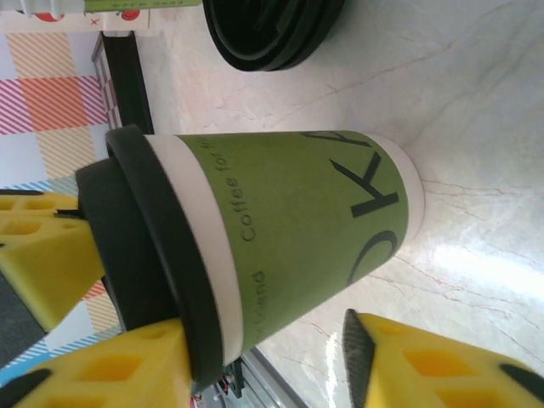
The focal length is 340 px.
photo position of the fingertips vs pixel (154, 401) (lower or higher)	higher
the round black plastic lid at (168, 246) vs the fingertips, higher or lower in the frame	higher
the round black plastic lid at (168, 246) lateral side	left
